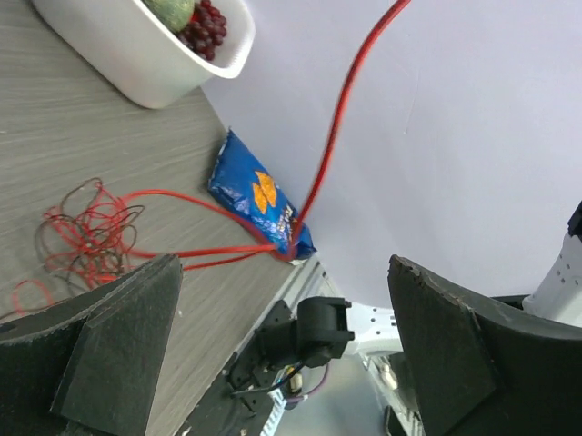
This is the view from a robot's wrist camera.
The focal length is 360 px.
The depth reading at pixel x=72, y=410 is 75mm.
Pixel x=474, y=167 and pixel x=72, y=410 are 727mm apart.
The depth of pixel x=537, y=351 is 60mm.
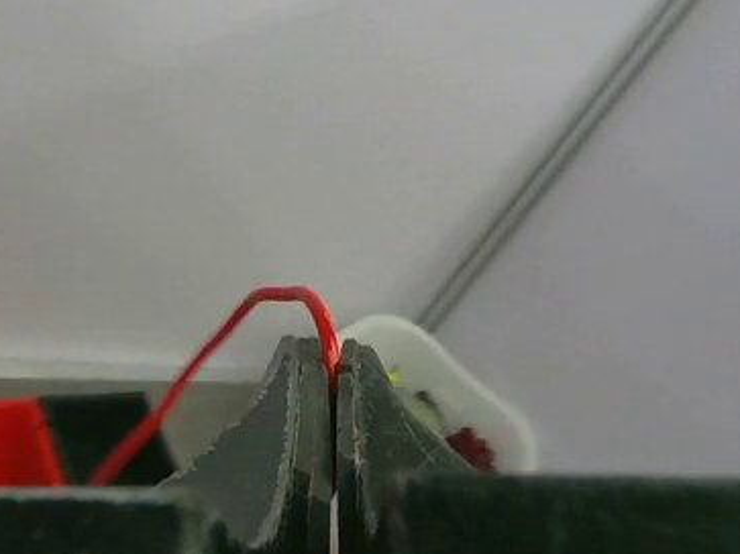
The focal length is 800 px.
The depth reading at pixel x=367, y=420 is 102mm.
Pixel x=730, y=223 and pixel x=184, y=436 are 671mm apart.
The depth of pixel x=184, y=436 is 941mm.
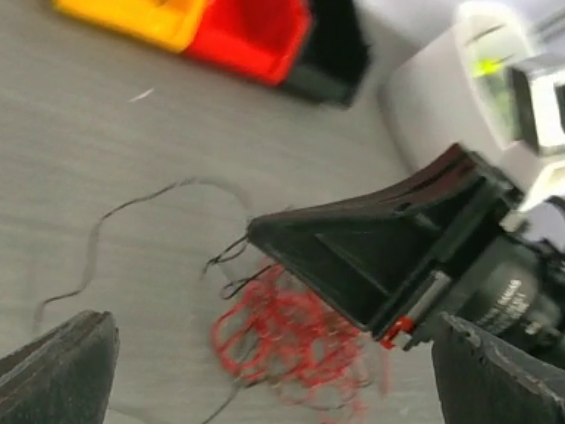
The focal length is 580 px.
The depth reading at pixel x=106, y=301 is 416mm.
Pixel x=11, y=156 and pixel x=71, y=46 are 122mm apart.
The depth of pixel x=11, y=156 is 408mm.
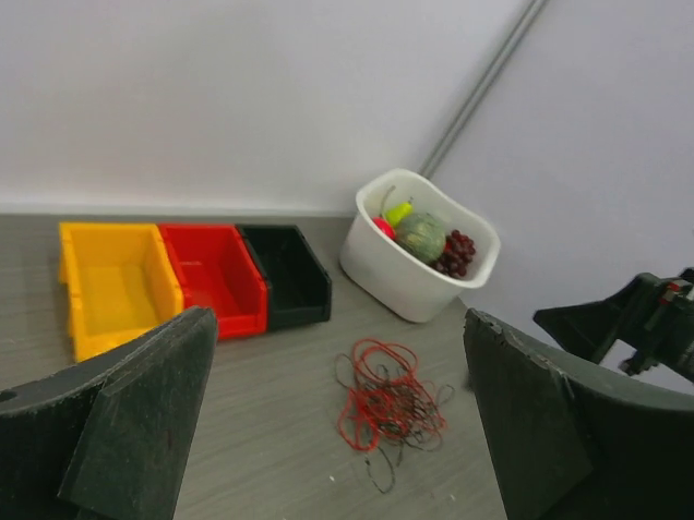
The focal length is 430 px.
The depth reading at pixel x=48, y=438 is 65mm.
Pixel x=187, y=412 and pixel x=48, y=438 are 58mm apart.
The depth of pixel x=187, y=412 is 120mm.
